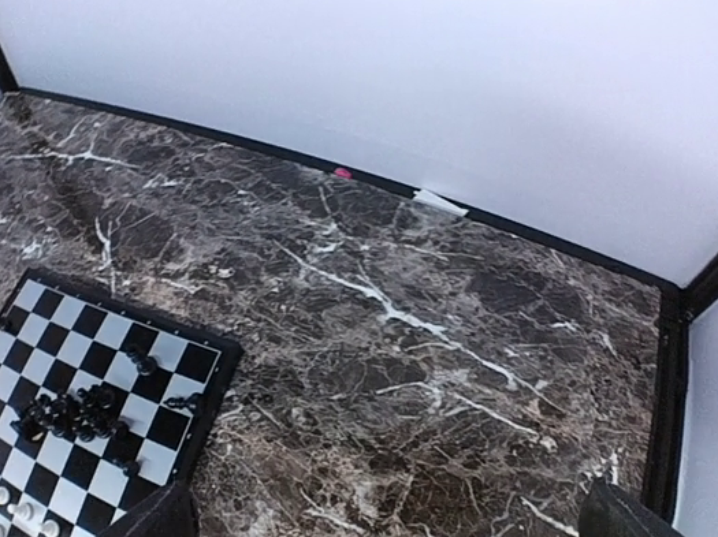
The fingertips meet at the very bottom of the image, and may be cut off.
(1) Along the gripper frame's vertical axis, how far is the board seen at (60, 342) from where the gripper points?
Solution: 12.8 cm down.
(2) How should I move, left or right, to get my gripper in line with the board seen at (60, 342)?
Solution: Left.
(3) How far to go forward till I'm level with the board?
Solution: 25.0 cm.
